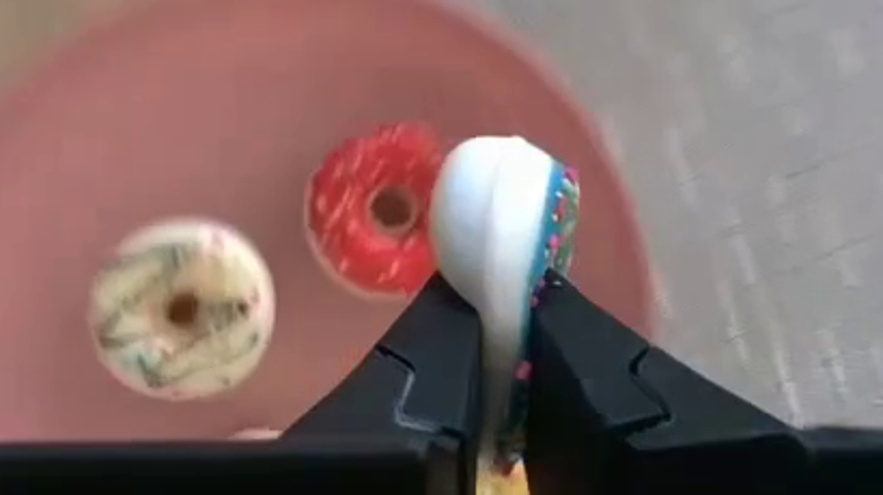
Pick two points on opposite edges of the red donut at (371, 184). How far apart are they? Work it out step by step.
Physical span ≈ 4.5 cm
Edge pixels: (365, 290), (378, 129)
Apparent span = √((378 − 365)² + (290 − 129)²) = 162 px
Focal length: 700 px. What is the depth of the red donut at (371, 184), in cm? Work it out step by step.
Depth = focal length × physical span ÷ apparent span = 700 × 4.5 ÷ 162 = 19.4 cm
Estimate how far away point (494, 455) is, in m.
0.091
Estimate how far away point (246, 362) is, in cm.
19.0
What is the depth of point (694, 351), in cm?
23.0
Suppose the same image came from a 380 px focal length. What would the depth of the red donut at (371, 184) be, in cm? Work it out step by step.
Depth = focal length × physical span ÷ apparent span = 380 × 4.5 ÷ 162 = 10.6 cm
